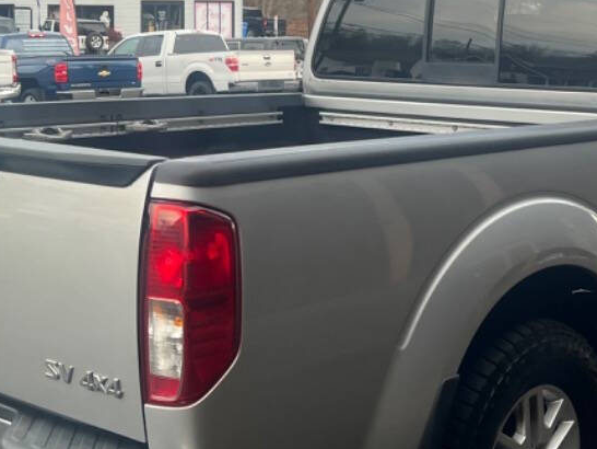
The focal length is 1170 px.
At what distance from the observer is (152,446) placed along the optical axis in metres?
2.61

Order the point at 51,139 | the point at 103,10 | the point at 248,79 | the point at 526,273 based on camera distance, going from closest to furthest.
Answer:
the point at 526,273 → the point at 51,139 → the point at 248,79 → the point at 103,10

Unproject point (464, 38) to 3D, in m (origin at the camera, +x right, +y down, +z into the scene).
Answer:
(0.68, -0.77, 4.76)

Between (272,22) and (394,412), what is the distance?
54513mm

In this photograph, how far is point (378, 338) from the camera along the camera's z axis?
2.85m

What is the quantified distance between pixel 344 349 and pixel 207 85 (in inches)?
943

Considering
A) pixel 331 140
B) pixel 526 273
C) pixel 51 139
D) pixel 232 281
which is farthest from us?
pixel 331 140

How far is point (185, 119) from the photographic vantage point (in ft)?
15.5

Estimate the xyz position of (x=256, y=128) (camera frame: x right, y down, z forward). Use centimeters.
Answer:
(-18, -42, 508)

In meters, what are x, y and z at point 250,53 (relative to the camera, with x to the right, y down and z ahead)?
(-1.03, -3.73, 25.51)

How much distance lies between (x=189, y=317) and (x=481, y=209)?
0.94m

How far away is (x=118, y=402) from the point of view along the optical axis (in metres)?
2.65

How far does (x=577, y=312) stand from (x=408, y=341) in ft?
2.90

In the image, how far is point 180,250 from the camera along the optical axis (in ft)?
8.19

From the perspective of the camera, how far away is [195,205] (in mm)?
2492

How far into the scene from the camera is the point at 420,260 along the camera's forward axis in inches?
115

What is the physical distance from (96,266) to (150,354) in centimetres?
24

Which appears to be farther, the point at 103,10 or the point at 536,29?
the point at 103,10

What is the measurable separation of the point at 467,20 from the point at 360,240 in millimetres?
2228

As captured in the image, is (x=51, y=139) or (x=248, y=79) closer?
(x=51, y=139)

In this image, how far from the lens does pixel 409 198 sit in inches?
113

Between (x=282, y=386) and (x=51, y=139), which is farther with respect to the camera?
(x=51, y=139)

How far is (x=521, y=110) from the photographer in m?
4.46
